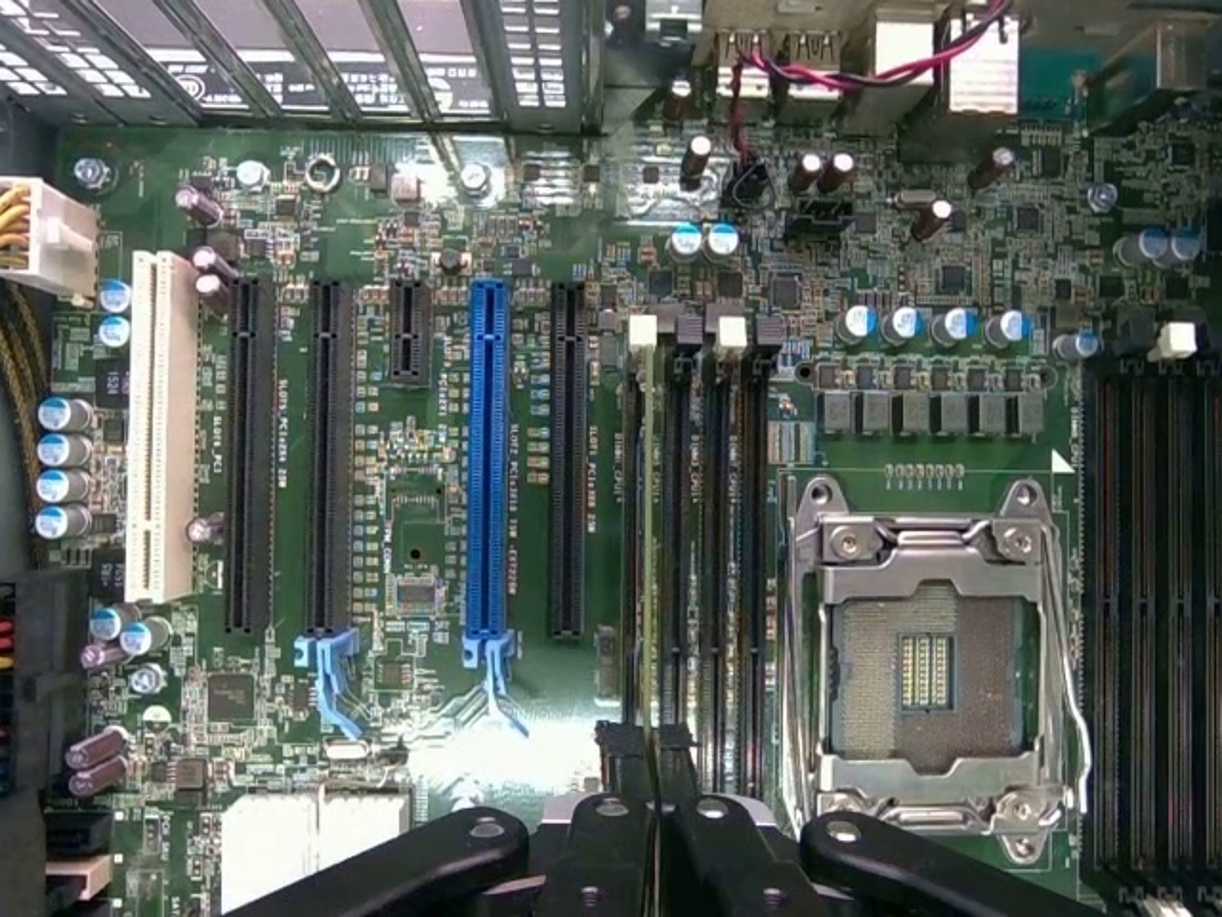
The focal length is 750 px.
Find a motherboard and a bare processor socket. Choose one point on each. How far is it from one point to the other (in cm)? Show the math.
Motherboard: at (421, 765), depth ≈ 19.7 cm
Bare processor socket: at (923, 671), depth ≈ 19.9 cm
Difference in the image plane ≈ 13.5 cm
Depth difference = 19.9 − 19.7 = 0.2 cm
Distance = √(difference in the image plane² + depth difference²) = √(13.5² + 0.2²) = 13.5 cm
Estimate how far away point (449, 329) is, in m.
0.200
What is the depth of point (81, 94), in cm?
18.4
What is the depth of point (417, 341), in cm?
19.5
